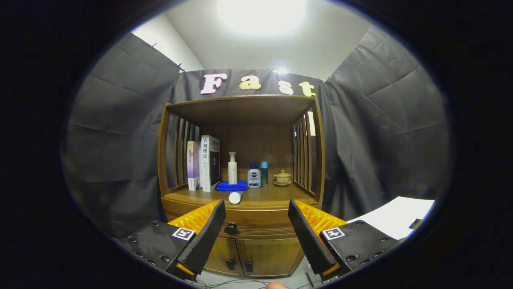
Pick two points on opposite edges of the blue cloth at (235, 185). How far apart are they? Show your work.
Actual span ~ 13.4 cm
Endpoints: (216, 186), (246, 185)
Span in the image = sqrt((246 - 216)**2 + (186 - 185)**2) = 30 px
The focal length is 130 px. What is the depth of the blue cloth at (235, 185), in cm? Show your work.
Depth = focal length * actual span / span in the image = 130 * 13.4 / 30 = 58.1 cm
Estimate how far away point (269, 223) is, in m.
0.344
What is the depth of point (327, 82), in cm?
140.2
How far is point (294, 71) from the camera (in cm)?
218.5
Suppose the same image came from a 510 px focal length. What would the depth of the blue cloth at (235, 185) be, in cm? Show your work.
Depth = focal length * actual span / span in the image = 510 * 13.4 / 30 = 227.8 cm
